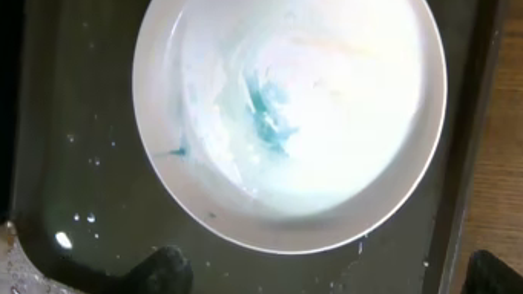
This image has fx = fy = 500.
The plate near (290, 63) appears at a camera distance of 0.288 meters.
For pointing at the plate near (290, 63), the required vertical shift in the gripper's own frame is down.
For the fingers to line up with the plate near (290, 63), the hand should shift 0.020 meters left.
